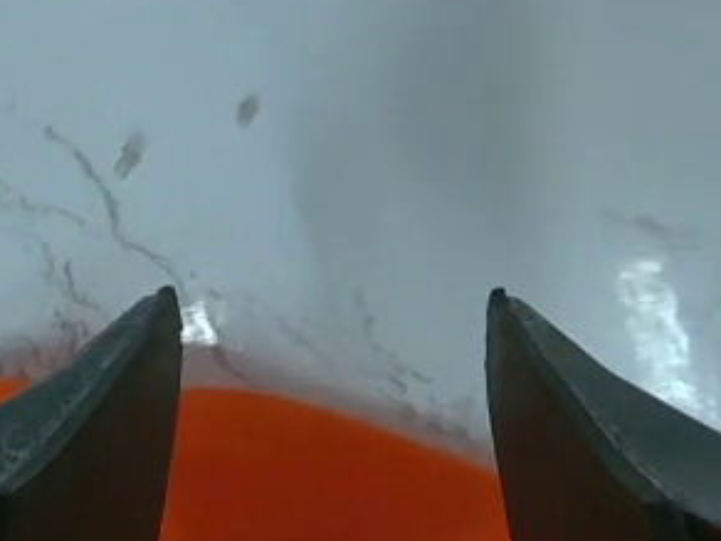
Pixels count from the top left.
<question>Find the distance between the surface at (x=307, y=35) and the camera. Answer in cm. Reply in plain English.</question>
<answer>The surface at (x=307, y=35) is at a depth of 18.7 cm.</answer>
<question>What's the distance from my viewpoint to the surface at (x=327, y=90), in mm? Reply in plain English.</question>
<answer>In this image, the depth of the surface at (x=327, y=90) is roughly 189 mm.</answer>
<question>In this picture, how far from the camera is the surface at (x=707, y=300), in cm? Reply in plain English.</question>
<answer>From the lens, the surface at (x=707, y=300) is about 18.8 cm away.</answer>
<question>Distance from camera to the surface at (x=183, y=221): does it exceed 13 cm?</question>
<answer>yep</answer>
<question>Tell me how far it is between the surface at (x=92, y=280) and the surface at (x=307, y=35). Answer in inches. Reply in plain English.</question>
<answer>Measured point to point, the surface at (x=92, y=280) and the surface at (x=307, y=35) are 2.7 in apart.</answer>
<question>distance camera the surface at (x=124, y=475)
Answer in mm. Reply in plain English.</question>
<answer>The surface at (x=124, y=475) has a depth from the camera of 112 mm.</answer>
